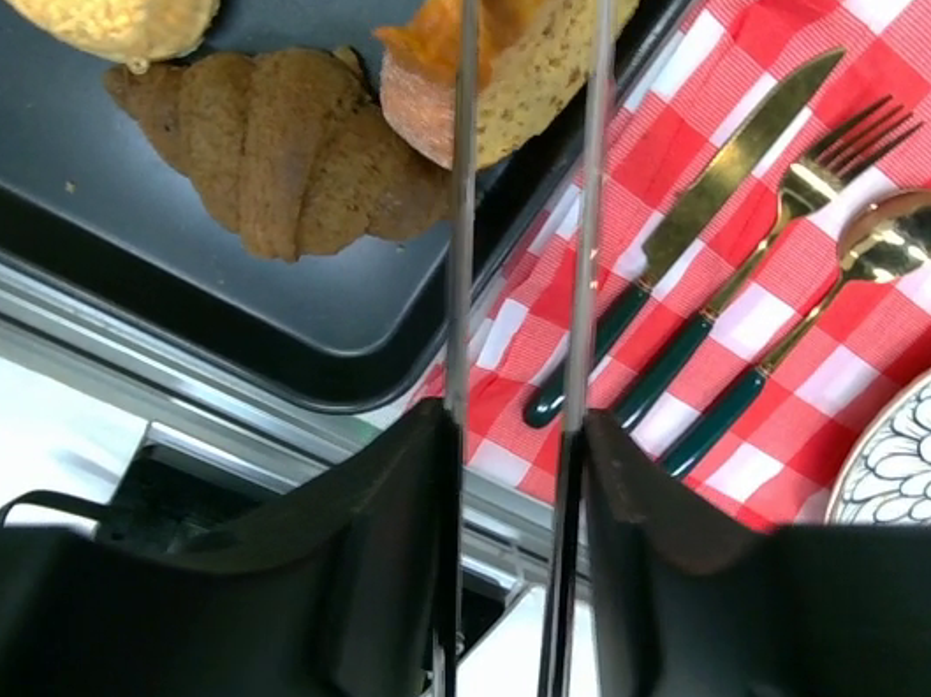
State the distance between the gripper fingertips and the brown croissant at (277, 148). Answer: Approx. 121 millimeters
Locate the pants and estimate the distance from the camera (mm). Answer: I'd need a view that shows the pants, and this one doesn't.
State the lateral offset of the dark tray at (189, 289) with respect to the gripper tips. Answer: 137 millimeters to the left
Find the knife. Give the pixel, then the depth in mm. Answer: (717, 192), 273 millimeters
